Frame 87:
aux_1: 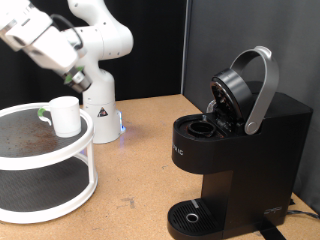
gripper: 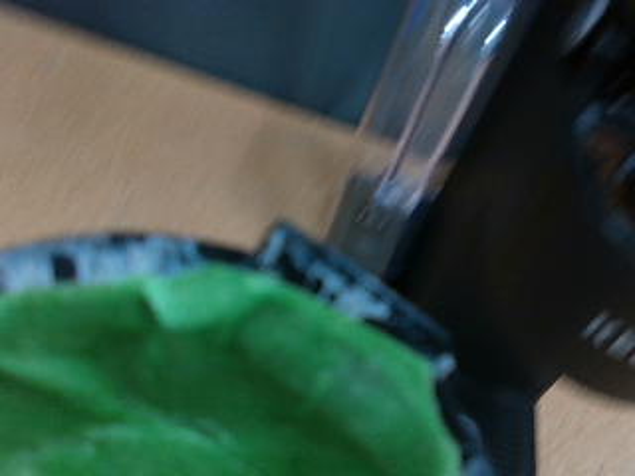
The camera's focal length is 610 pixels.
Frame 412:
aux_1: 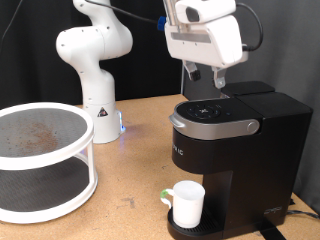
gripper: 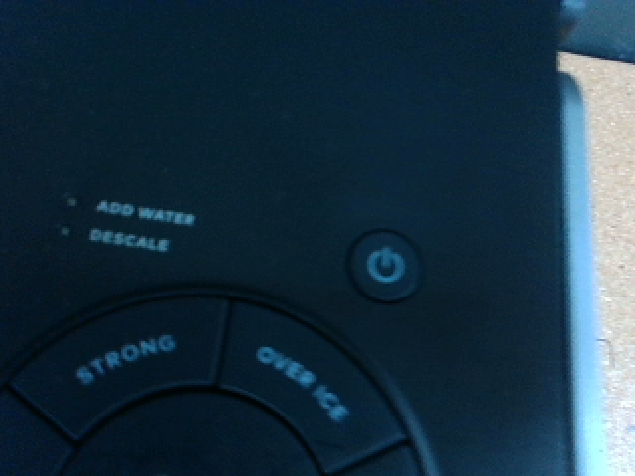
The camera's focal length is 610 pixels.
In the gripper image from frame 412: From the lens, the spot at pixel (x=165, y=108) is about 10.2 centimetres away.
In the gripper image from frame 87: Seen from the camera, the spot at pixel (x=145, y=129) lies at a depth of 59.3 centimetres.
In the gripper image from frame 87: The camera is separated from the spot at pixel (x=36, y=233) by 49.1 centimetres.
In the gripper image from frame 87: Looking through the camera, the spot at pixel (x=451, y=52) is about 32.7 centimetres away.
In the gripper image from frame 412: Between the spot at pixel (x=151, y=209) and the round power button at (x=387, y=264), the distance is 3.9 centimetres.
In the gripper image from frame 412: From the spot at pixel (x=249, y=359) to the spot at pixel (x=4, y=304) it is 3.6 centimetres.
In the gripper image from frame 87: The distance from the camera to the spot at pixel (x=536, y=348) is 27.9 centimetres.
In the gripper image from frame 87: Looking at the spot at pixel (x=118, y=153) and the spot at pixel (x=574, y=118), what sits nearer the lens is the spot at pixel (x=574, y=118).
